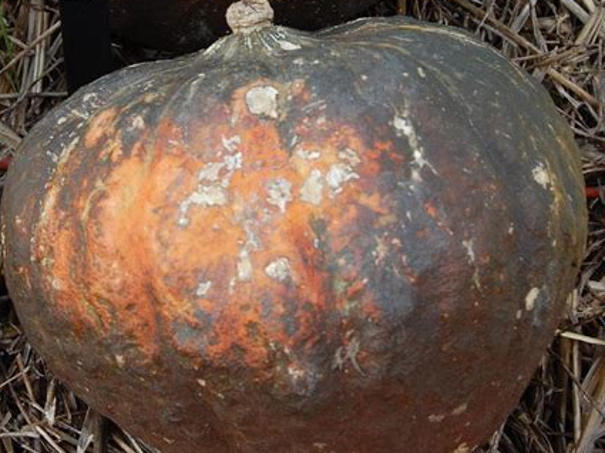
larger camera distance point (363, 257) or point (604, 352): point (604, 352)
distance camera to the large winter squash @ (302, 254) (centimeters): 69
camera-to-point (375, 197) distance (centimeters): 69
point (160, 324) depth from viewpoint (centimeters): 71
